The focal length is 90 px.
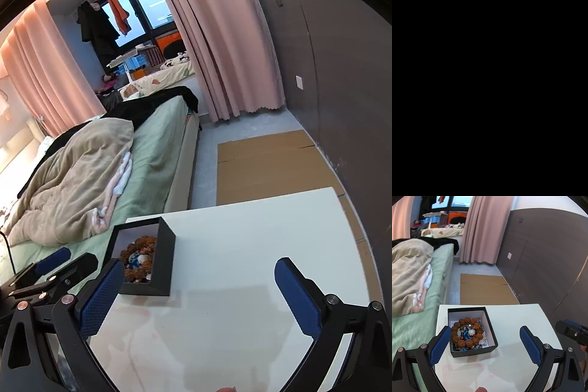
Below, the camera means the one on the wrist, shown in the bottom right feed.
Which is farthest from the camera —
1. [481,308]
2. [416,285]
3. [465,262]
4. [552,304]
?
[465,262]

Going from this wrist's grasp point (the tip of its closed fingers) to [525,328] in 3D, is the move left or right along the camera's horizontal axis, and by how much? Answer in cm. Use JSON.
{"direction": "right", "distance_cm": 5.0}

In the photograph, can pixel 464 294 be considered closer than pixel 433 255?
No

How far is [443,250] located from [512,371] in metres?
1.015

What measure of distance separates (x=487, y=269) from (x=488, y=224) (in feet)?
2.640

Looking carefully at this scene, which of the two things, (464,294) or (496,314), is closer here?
(496,314)

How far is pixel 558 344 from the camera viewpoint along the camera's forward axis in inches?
10.18

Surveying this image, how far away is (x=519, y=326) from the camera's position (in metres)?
0.300

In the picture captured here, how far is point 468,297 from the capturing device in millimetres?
977

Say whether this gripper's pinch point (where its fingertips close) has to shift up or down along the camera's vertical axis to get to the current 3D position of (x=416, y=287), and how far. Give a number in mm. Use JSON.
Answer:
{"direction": "up", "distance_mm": 78}

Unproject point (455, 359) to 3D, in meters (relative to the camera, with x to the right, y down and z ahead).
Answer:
(-0.083, 0.159, 0.175)

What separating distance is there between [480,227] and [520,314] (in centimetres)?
144.4

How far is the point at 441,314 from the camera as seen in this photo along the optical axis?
261 mm

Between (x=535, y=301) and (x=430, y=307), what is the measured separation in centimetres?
88.4

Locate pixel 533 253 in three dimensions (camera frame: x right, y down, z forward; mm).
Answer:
(470, -442, 848)

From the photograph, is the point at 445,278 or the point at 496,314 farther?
the point at 445,278

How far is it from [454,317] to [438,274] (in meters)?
0.327

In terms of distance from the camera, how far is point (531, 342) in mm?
75

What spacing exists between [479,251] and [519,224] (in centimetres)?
80.7

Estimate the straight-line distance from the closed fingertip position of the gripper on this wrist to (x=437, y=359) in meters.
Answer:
0.081

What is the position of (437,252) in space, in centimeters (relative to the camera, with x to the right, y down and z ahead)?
(-47.0, -38.5, 68.4)

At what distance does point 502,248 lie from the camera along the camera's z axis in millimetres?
1524

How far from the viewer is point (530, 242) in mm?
866

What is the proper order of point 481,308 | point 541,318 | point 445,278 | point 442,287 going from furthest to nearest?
point 445,278
point 442,287
point 541,318
point 481,308

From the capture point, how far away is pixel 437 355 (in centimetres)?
6.0

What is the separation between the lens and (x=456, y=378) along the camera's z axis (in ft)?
0.447

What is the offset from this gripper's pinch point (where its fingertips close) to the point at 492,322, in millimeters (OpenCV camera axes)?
(18, 48, 165)
